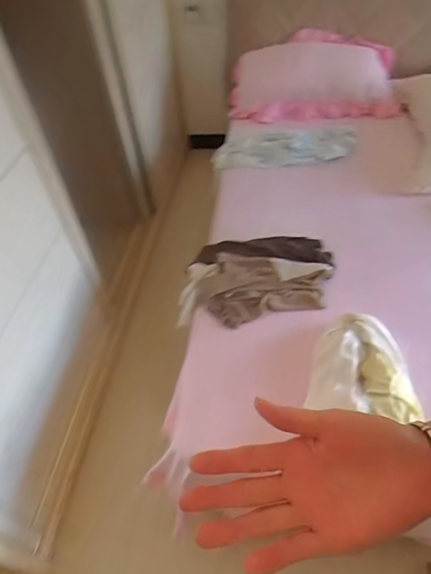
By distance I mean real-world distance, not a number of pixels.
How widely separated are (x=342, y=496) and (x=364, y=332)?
0.745 meters

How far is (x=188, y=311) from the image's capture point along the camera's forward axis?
45.25 inches

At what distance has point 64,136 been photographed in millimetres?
1765

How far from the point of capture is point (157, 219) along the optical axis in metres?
1.976

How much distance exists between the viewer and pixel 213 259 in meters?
1.219

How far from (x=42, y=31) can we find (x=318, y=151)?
1104mm

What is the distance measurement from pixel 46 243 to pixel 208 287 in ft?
1.491

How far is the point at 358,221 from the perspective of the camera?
1.611 metres

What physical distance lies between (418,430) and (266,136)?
153.8 cm

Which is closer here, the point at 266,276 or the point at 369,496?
the point at 369,496

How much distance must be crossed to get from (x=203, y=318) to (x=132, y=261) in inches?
43.03

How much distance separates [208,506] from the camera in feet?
0.957

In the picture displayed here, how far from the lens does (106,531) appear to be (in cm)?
119.9

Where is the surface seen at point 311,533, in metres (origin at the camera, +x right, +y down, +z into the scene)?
(0.067, 0.171, 0.282)

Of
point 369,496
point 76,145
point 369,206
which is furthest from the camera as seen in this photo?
point 76,145

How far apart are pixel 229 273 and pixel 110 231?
1.044 metres

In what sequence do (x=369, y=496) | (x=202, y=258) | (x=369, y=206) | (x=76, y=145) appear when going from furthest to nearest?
(x=76, y=145) > (x=369, y=206) > (x=202, y=258) > (x=369, y=496)

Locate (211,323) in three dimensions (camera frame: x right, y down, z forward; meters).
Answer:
(-0.012, 0.101, 1.122)

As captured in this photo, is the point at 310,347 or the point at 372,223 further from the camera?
the point at 372,223

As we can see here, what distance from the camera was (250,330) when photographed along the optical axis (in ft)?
3.599

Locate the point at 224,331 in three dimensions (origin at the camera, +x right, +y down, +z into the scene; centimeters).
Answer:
(2.4, 12.3, 111.5)

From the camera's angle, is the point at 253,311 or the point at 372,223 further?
the point at 372,223

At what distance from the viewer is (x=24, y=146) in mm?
977
